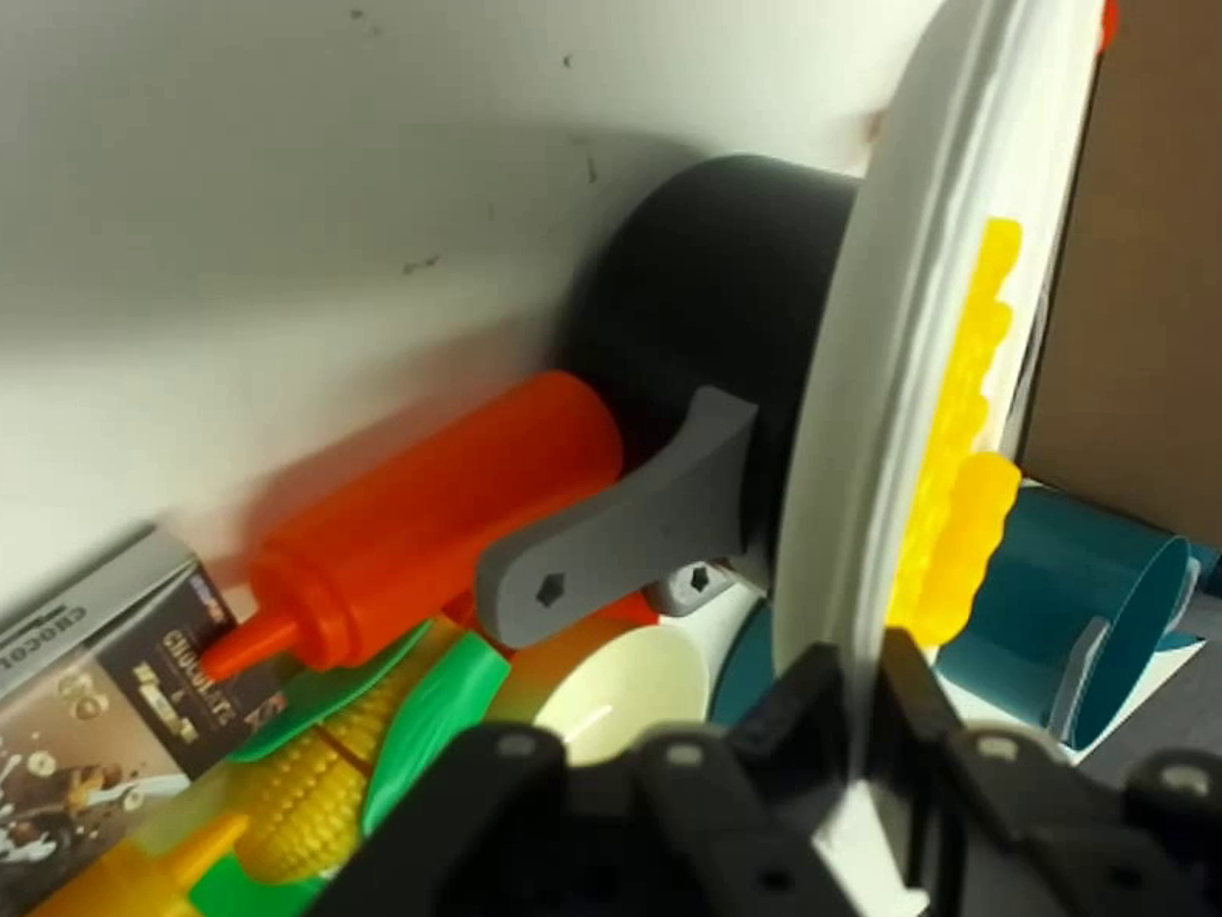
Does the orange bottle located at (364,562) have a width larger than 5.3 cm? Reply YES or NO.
NO

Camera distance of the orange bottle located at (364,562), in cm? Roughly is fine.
25

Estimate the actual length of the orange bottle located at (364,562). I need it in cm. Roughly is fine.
11

